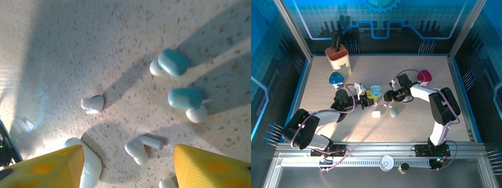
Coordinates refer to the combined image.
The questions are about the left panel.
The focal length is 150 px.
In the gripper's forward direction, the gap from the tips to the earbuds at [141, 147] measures 3 cm.
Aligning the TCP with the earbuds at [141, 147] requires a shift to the right.
